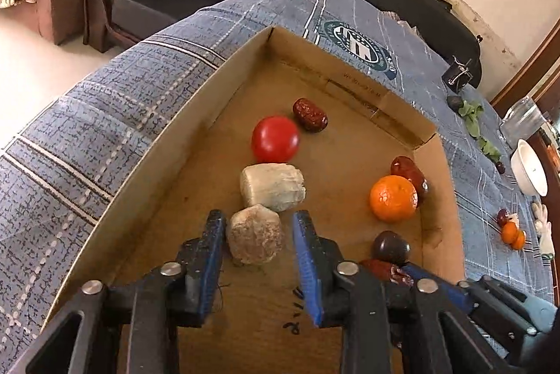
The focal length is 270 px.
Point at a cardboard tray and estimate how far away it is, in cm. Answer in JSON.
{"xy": [257, 336], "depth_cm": 10.4}
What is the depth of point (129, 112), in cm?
15.2
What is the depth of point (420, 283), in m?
0.064
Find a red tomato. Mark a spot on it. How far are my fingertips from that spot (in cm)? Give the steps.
Where the fingertips would meet: pixel (259, 217), depth: about 13.1 cm
Red tomato: pixel (274, 136), depth: about 15.4 cm
Forward = object depth - fingertip depth = 15.4 - 13.1 = 2.3 cm
Right of the fingertips: about 0.9 cm
Down from the fingertips: about -4.1 cm
Distance = sqrt(forward^2 + right^2 + down^2) = sqrt(2.3^2 + 0.9^2 + (-4.1)^2) = 4.8 cm
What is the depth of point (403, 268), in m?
0.135
